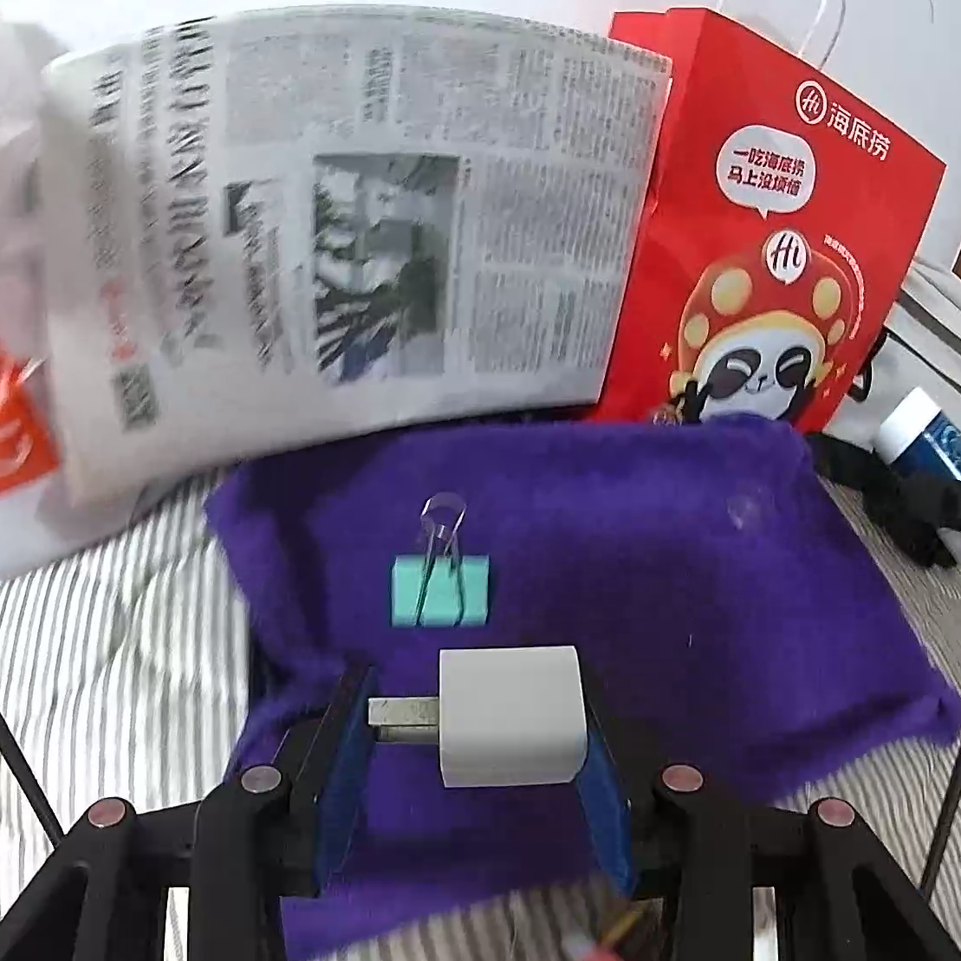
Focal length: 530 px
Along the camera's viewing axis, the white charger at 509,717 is 95mm out.
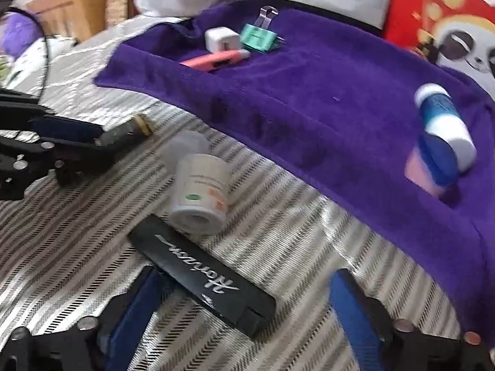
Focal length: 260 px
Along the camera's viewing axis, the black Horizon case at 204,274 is 110mm out.
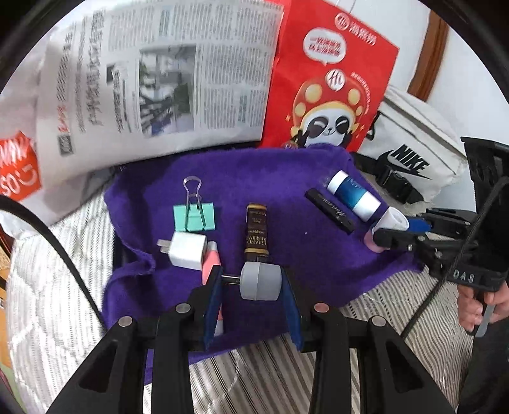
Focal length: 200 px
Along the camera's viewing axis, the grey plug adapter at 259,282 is 107mm out.
